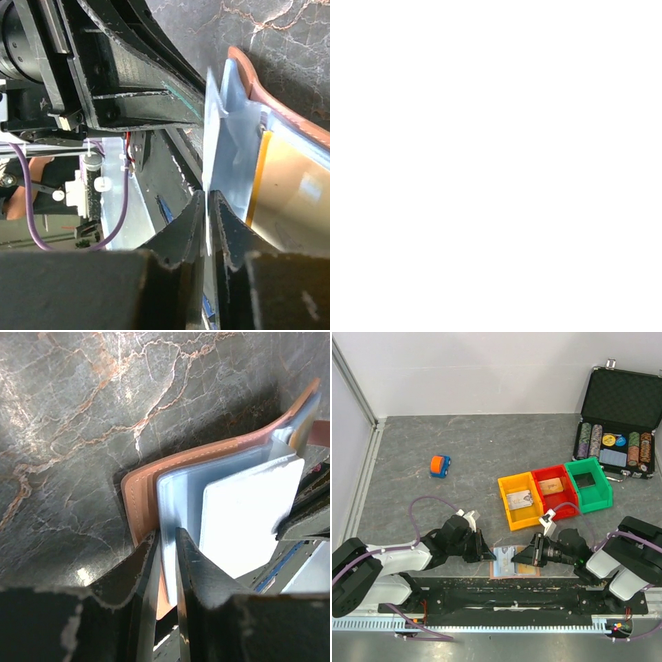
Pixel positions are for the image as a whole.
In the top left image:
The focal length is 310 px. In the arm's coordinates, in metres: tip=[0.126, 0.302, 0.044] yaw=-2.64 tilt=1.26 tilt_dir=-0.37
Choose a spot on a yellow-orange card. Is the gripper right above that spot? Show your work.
Yellow-orange card: pixel (319, 206)
Spot straight below the gripper: (270, 190)
Error right in the image ≈ 0.058 m
Error up in the image ≈ 0.004 m
Image right, in the arm's axes = (cos(yaw), sin(yaw)) = (cos(-2.64), sin(-2.64)) = (-0.877, -0.481)
Image up, in the arm's axes = (-sin(yaw), cos(yaw)) = (0.481, -0.877)
Move = error right × image right + error up × image up = 0.058 × (-0.877, -0.481) + 0.004 × (0.481, -0.877) = (-0.049, -0.031) m
Target = tip + move = (0.126, 0.302) + (-0.049, -0.031) = (0.077, 0.271) m
Length of the move = √((-0.049)² + (-0.031)²) = 0.058 m
Lined up (within 0.02 m)? 0.058 ≥ 0.02, so no
